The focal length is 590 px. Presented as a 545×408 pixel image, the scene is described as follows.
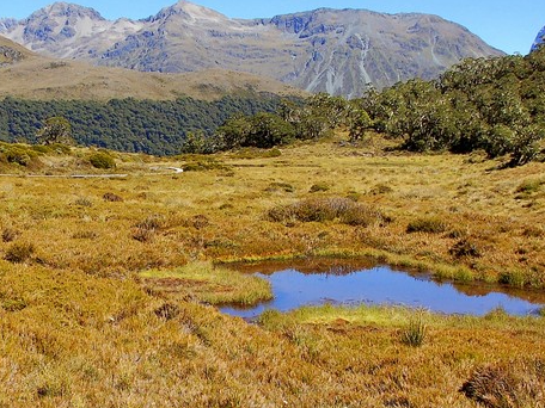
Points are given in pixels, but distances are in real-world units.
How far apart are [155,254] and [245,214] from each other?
477 inches

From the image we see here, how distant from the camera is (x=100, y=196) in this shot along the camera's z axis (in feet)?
121

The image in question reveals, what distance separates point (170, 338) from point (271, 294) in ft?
22.4

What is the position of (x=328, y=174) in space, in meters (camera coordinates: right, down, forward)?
(5.84, -3.27, 68.79)

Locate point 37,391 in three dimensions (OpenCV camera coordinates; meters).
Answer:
(-3.53, 2.86, 8.47)

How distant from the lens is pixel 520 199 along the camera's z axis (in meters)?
38.5

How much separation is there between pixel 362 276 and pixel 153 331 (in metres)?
11.0

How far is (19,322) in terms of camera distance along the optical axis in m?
11.0

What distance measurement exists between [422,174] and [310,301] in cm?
5069

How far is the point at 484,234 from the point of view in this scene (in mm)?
26325

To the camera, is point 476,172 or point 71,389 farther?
point 476,172

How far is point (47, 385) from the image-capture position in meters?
8.55

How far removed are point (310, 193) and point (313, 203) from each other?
47.0 ft

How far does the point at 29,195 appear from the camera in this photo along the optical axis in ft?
111

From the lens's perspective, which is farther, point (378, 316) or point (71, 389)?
point (378, 316)

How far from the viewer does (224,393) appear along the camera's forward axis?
9.09m

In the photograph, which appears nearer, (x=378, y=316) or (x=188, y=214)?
(x=378, y=316)

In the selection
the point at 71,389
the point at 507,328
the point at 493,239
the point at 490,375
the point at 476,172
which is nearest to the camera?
the point at 71,389

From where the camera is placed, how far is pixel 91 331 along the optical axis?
11.3 m

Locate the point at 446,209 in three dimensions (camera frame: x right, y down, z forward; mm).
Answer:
(9698, 304, 36906)

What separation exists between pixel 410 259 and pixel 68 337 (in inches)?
617

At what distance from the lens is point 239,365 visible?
418 inches

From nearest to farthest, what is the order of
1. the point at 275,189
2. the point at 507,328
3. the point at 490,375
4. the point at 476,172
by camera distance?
1. the point at 490,375
2. the point at 507,328
3. the point at 275,189
4. the point at 476,172
